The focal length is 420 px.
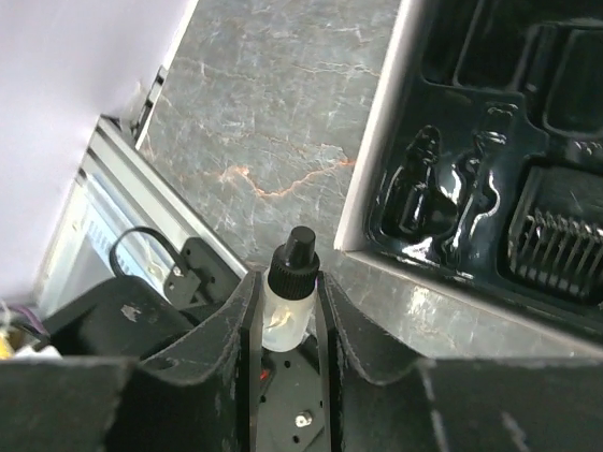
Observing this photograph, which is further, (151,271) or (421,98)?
(151,271)

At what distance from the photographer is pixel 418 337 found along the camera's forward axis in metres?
0.28

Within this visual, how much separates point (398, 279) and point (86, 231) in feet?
1.27

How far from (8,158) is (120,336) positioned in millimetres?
329

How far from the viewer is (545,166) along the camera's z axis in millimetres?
198

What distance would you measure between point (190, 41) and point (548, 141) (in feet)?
1.11

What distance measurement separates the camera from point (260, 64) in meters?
0.36

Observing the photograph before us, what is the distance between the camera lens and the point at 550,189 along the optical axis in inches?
7.71

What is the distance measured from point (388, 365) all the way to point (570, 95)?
0.609ft

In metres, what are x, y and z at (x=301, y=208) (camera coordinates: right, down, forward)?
(0.000, -0.014, 0.333)

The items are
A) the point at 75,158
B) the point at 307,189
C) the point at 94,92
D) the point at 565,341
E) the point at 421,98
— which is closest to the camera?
the point at 565,341

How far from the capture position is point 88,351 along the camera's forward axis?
23.1 centimetres

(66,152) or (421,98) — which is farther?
(66,152)

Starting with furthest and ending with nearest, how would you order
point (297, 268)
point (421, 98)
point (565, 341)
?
point (421, 98)
point (565, 341)
point (297, 268)

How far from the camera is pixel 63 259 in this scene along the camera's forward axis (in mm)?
526

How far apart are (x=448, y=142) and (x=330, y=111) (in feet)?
0.40

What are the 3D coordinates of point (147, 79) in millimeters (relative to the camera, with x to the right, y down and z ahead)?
(-177, -168, 479)

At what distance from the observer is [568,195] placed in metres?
0.19

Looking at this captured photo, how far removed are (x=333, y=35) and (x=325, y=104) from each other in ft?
0.17

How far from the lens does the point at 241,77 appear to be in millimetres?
370

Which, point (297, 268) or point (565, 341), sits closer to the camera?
point (297, 268)

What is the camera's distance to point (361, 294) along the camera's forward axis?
0.30 metres

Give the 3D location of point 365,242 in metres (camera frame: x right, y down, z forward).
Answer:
(0.037, 0.009, 0.241)
